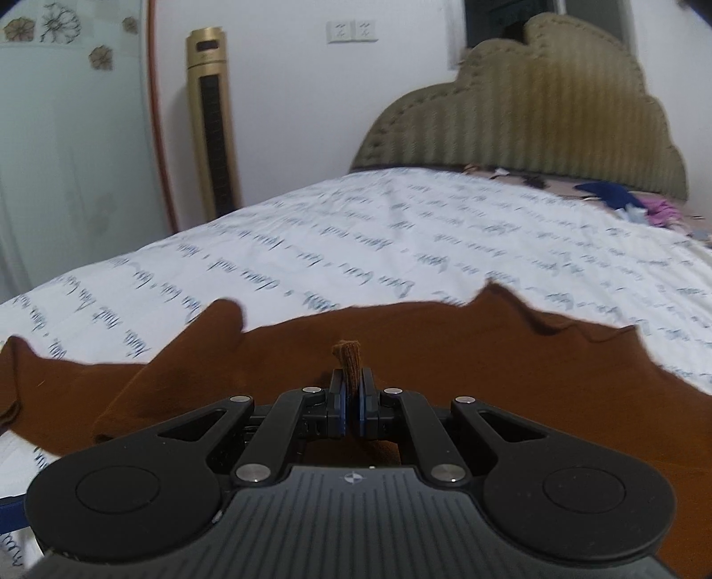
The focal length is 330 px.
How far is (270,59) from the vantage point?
913 mm

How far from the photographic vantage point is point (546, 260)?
0.361 metres

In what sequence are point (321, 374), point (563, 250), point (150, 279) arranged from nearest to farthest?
point (321, 374)
point (150, 279)
point (563, 250)

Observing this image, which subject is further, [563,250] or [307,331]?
[563,250]

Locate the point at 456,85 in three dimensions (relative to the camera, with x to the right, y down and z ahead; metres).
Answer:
(0.377, -0.768, 0.975)

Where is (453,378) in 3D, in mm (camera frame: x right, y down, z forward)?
(68, 54, 209)

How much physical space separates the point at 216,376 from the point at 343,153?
1.095 metres

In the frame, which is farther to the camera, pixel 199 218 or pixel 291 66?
pixel 199 218

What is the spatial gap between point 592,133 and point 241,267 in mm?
1547

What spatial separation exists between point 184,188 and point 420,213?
1.025 meters

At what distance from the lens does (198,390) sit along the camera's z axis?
170 millimetres

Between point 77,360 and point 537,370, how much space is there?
0.382 m

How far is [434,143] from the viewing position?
1073mm

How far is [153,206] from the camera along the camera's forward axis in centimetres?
102.6

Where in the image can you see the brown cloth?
(349, 361)

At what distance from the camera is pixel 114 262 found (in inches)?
13.56

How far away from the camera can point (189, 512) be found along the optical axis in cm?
4.2

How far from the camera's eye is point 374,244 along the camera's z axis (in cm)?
38.6
